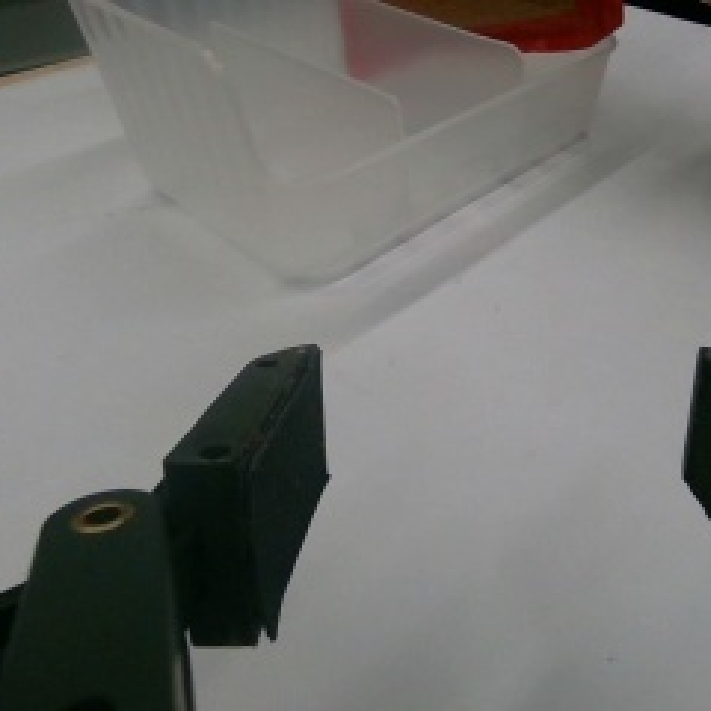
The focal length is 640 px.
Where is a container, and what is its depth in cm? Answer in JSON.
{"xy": [327, 117], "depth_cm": 26.9}
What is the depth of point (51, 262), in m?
0.265
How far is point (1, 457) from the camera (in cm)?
19.5
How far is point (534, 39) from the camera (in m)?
0.338
